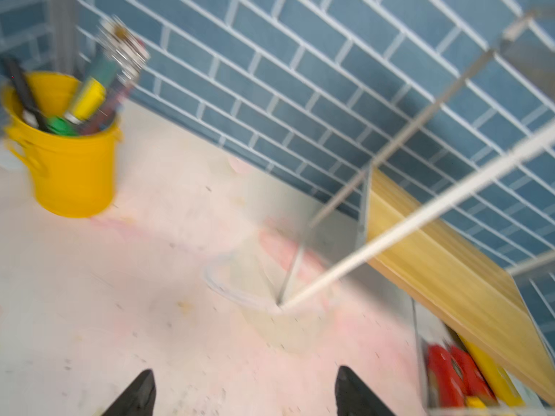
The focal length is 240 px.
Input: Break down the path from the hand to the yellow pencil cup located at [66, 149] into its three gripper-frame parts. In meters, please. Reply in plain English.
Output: From the current fingertip position, the yellow pencil cup located at [66, 149] is reached by moving 0.173 m left, 0.048 m up and 0.183 m forward.
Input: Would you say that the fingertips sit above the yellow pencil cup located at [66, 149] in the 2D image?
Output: No.
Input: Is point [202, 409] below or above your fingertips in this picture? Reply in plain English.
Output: In the picture, point [202, 409] is below the fingertips.
